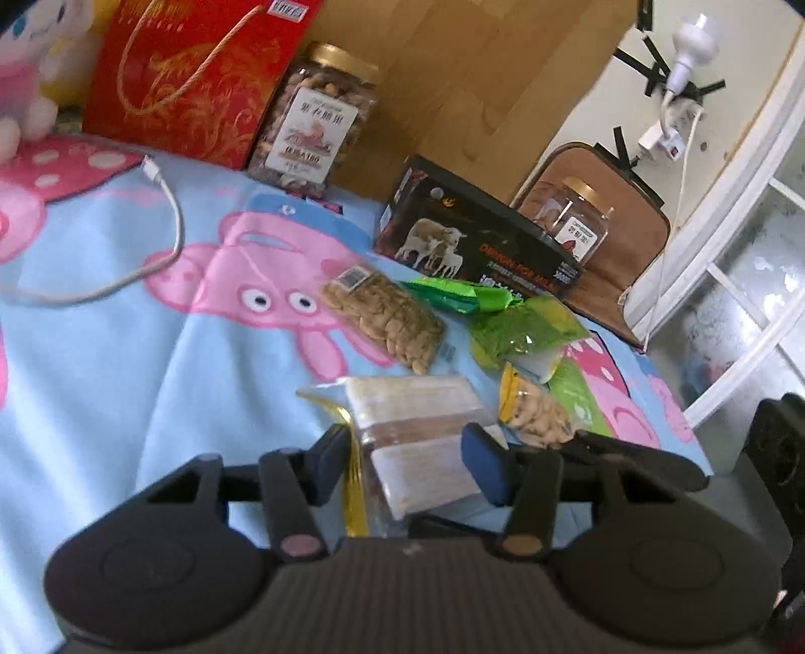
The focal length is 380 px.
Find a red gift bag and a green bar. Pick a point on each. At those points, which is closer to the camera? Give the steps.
Red gift bag: pixel (185, 75), depth ≈ 22.9 cm
Green bar: pixel (453, 295), depth ≈ 27.7 cm
Comparison: 22.9 < 27.7
Closer to the camera: red gift bag
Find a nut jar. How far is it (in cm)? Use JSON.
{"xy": [316, 120], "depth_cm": 29.6}
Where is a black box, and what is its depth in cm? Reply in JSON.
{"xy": [478, 247], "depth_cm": 32.7}
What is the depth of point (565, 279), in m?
0.353
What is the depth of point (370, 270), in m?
0.269
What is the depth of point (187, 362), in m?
0.144
